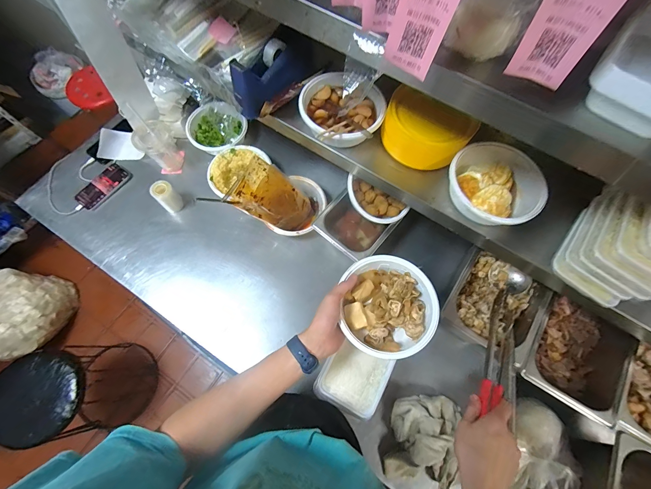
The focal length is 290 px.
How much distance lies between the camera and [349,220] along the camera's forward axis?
78.4 cm

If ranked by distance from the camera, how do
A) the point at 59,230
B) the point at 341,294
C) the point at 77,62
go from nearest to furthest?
the point at 341,294 < the point at 59,230 < the point at 77,62

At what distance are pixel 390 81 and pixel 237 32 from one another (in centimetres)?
39.3

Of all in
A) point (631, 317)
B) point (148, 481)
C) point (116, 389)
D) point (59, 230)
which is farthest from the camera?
point (116, 389)

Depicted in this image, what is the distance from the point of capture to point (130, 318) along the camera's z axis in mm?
1464

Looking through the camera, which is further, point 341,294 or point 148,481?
point 341,294

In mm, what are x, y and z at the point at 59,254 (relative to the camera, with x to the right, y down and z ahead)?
(-1533, 59, 1677)

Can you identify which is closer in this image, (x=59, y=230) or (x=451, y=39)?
(x=451, y=39)

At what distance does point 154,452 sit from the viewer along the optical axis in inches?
13.34

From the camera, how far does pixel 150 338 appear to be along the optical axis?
4.622ft

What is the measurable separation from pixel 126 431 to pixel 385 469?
498 mm

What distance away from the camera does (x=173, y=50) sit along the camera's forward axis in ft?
2.171

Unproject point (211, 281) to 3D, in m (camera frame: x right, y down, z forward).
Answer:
(-0.284, 0.091, 0.720)

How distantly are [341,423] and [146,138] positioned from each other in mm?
809

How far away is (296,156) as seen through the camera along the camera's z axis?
0.911 m

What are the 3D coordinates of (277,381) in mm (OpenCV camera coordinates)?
(-70, 200, 426)

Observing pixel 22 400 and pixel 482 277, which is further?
pixel 22 400

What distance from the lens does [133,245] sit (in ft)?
2.475

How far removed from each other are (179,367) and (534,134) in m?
1.587

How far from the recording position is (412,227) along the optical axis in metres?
0.780

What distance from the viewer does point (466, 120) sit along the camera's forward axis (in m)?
0.556

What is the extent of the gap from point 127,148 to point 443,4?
0.906m

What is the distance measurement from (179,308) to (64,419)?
620 millimetres
